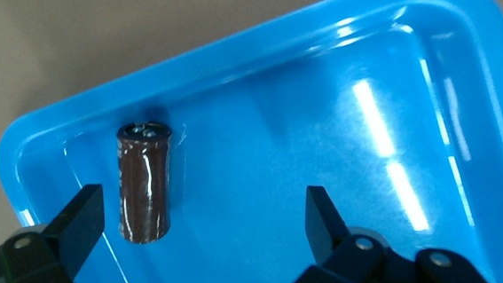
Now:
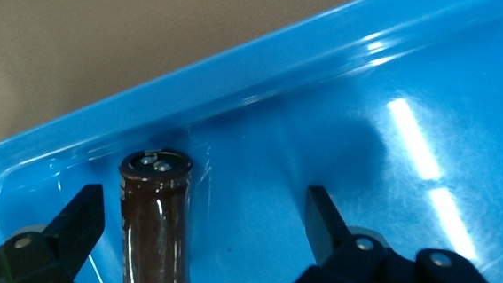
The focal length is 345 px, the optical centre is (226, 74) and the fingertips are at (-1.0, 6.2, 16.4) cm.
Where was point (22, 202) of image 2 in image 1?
[38, 163]
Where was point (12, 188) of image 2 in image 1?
[29, 153]
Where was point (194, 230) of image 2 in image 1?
[173, 182]
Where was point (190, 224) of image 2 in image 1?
[170, 178]
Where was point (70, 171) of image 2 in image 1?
[75, 139]
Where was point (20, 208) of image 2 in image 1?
[36, 168]
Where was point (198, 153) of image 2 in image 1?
[176, 125]
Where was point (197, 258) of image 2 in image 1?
[175, 205]
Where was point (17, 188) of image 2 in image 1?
[33, 153]
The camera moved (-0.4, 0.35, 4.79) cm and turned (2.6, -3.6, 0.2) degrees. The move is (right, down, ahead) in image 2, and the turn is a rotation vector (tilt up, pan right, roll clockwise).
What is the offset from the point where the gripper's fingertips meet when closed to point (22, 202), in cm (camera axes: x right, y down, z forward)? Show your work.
Match in image 1: (38, 163)
Lens distortion: small
With the camera's turn undone = (38, 163) rotated by (-2.6, 3.6, -0.2) degrees = (63, 177)
Disparity in x = 63 - 22 = 41 px
Pixels from centre = 63 - 226 = -163 px
Depth = (focal length · move right - pixels from centre · move ahead) / disparity = (345 · (-0.4) - (-163) · 4.79) / 41 = (-138 - (-780.77)) / 41 = 642.77 / 41 = 15.7 cm
Right of the camera = (x - centre x) · depth / focal length = (22 - 226) · 15.7 / 345 = -9.3 cm
Down from the camera = (y - centre y) · depth / focal length = (202 - 74) · 15.7 / 345 = 5.8 cm
From the fingertips = (right, down, depth) - fingertips = (-9.3, 5.8, 15.7) - (-1.0, 6.2, 16.4) = (-8.3, -0.4, -0.7) cm
Between the fingers? no
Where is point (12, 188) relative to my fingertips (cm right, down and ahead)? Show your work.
Match in image 1: (29, 153)
Lens distortion: small
With the camera's turn undone = (29, 153) rotated by (-2.6, 3.6, -0.2) degrees = (55, 167)
Disparity in x = 55 - 12 = 43 px
Pixels from centre = 55 - 226 = -171 px
Depth = (focal length · move right - pixels from centre · move ahead) / disparity = (345 · (-0.4) - (-171) · 4.79) / 43 = (-138 - (-819.09)) / 43 = 681.09 / 43 = 15.8 cm
Right of the camera = (x - centre x) · depth / focal length = (12 - 226) · 15.8 / 345 = -9.8 cm
Down from the camera = (y - centre y) · depth / focal length = (188 - 74) · 15.8 / 345 = 5.2 cm
From the fingertips = (right, down, depth) - fingertips = (-9.8, 5.2, 15.8) - (-1.0, 6.2, 16.4) = (-8.8, -1.0, -0.6) cm
Between the fingers? no
